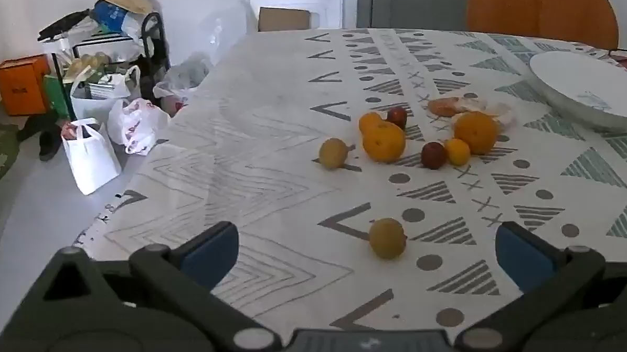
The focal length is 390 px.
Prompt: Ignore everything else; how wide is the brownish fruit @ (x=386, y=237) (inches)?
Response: 1 in

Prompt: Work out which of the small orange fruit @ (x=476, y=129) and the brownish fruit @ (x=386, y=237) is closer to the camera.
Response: the brownish fruit

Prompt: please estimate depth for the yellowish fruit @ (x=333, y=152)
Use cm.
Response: 35 cm

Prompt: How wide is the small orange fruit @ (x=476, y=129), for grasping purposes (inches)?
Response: 2 in

